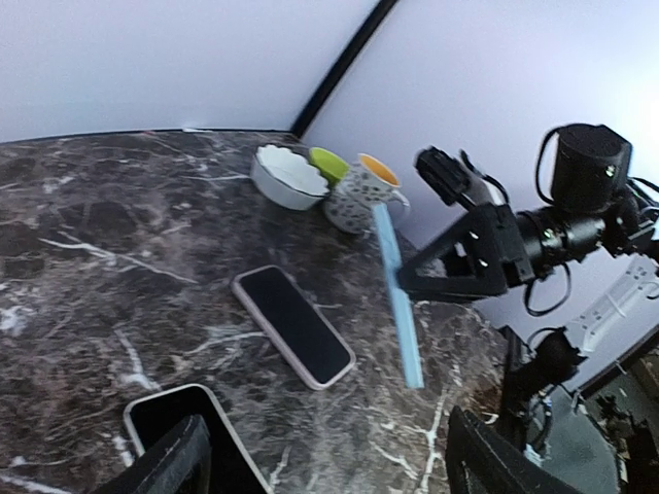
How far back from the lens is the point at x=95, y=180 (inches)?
I'd estimate 14.2 in.

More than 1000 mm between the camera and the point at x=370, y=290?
No.

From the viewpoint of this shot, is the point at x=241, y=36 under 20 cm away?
No.

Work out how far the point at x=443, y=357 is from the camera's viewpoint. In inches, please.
The depth is 20.0 in.

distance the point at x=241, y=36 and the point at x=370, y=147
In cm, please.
It's about 42.2 cm.

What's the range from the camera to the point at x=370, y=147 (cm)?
I'd say 83.8 cm.

